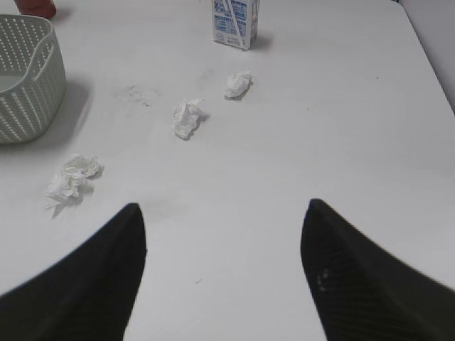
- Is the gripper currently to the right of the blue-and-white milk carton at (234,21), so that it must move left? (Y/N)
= N
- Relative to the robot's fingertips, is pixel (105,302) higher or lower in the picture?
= lower
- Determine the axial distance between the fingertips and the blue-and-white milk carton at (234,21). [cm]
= 42.4
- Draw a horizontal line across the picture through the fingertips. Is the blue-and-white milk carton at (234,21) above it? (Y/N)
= Y
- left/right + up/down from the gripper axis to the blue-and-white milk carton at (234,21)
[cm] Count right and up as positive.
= [2.1, 4.4]
